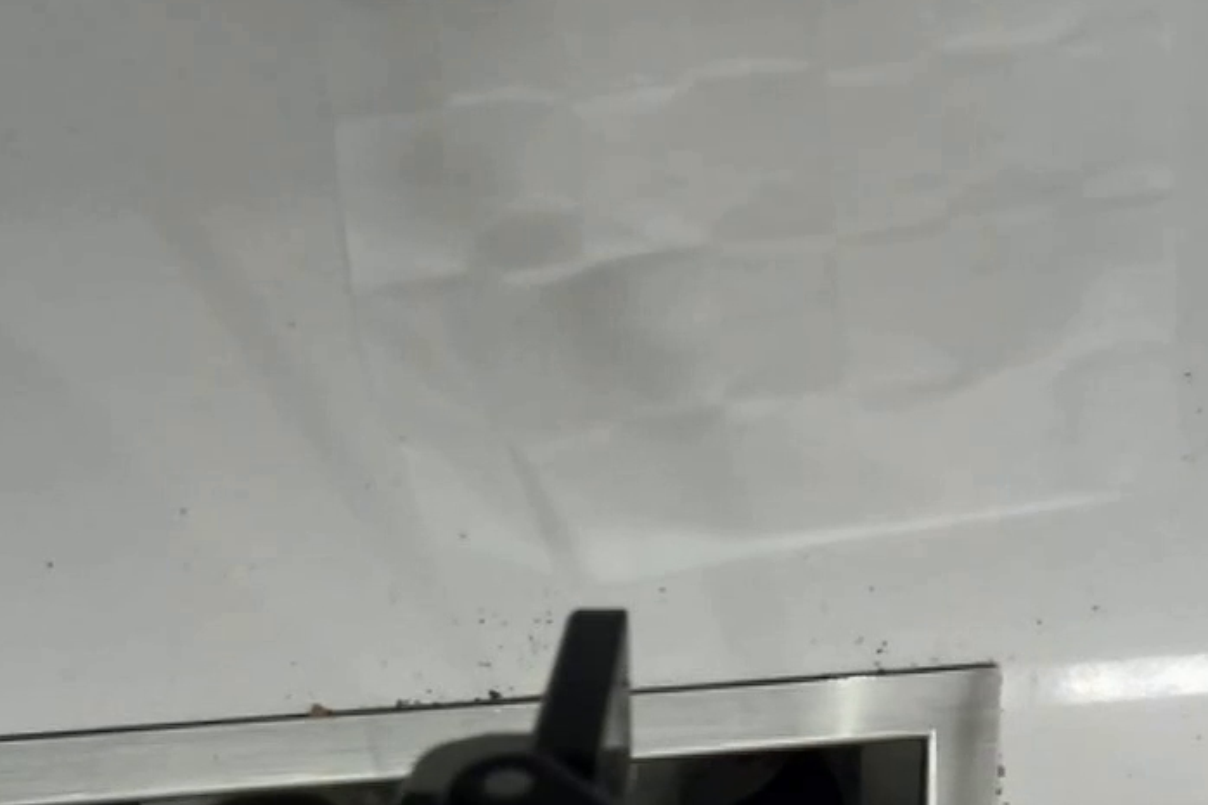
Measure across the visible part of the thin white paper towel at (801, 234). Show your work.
Actual span ~ 17.6 cm
Endpoints: (348, 242), (1168, 229)
Span in pixels = sqrt((1168 - 348)**2 + (242 - 229)**2) = 820 px
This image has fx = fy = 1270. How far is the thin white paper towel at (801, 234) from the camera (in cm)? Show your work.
Distance = focal length * actual span / span in pixels = 1270 * 17.6 / 820 = 27.3 cm
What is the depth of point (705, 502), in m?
0.288
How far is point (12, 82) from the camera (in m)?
0.247
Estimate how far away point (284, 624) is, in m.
0.287
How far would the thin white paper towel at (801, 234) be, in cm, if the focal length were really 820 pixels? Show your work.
Distance = focal length * actual span / span in pixels = 820 * 17.6 / 820 = 17.6 cm
